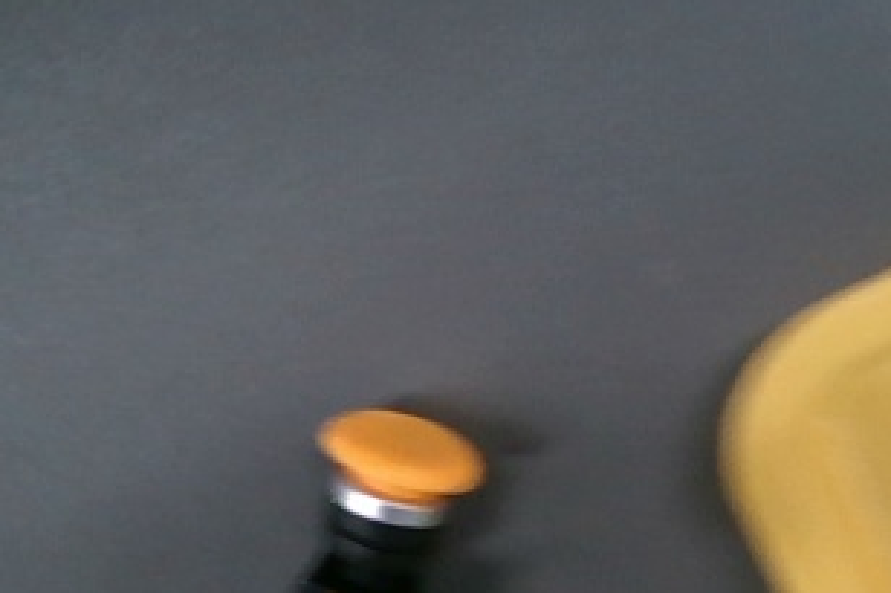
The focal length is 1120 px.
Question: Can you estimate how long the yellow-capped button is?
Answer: 38 mm.

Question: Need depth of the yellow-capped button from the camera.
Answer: 270 mm.

